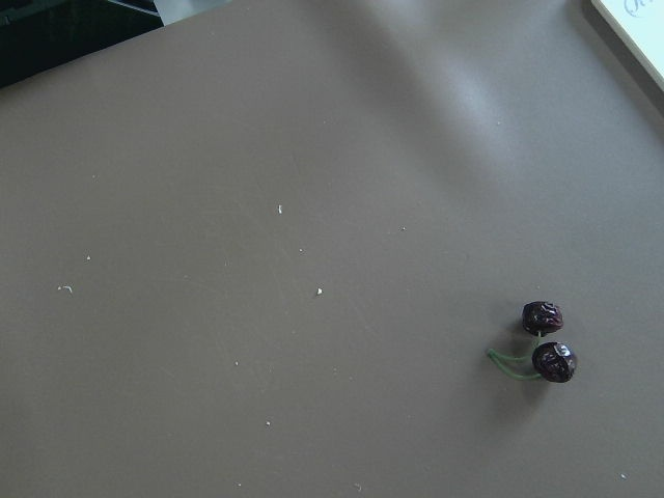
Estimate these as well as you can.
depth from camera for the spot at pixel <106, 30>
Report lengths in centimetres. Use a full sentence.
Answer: The camera is separated from the spot at pixel <106, 30> by 40.3 centimetres.
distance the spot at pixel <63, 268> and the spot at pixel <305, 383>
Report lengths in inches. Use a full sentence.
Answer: In the real scene, the spot at pixel <63, 268> and the spot at pixel <305, 383> are separated by 7.8 inches, point to point.
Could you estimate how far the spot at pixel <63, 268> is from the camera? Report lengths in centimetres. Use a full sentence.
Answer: Measured from the camera, the spot at pixel <63, 268> is 35.6 centimetres away.
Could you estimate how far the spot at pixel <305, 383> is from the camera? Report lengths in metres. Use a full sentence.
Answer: Looking through the camera, the spot at pixel <305, 383> is about 0.332 metres away.
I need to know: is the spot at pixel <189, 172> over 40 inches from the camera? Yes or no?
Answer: No
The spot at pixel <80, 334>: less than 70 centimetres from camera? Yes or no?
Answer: Yes
